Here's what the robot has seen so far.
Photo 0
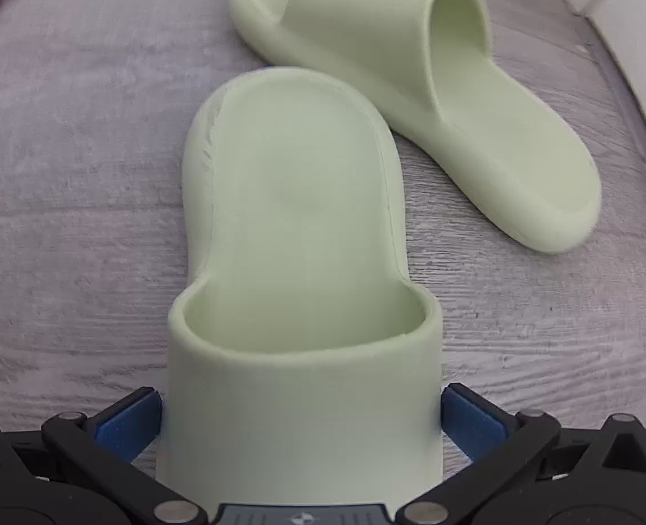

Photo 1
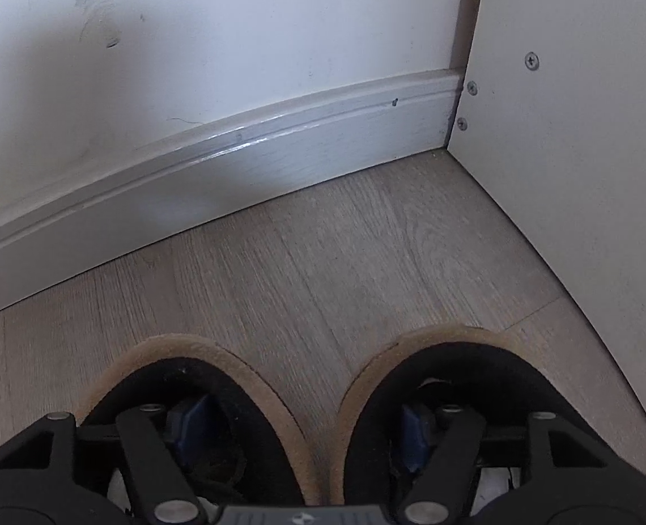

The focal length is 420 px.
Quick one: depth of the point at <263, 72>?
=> 18.3 cm
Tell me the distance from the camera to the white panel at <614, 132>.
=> 16.4 cm
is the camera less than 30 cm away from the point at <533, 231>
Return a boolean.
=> True
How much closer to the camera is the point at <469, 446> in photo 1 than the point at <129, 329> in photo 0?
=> 13.4 cm
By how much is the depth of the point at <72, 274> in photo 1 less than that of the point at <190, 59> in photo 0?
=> 5.5 cm
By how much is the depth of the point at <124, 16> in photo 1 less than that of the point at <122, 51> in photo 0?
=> 12.9 cm
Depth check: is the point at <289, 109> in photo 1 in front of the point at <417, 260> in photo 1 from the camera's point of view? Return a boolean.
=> True
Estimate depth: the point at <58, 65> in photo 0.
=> 24.6 cm
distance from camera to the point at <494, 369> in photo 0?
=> 22.6 cm
